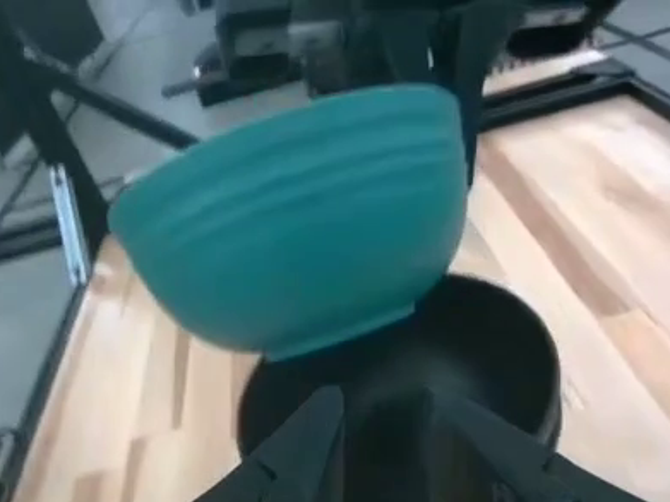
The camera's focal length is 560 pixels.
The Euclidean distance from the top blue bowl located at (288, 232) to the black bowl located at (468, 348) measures 128 millimetres.
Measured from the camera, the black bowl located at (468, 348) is 260 millimetres away.
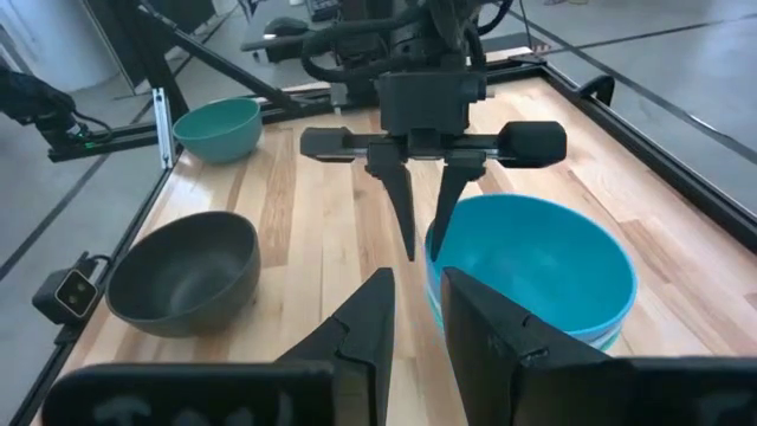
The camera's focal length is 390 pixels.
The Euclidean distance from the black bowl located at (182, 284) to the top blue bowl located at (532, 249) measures 377 millimetres.
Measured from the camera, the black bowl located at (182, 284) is 435 millimetres away.
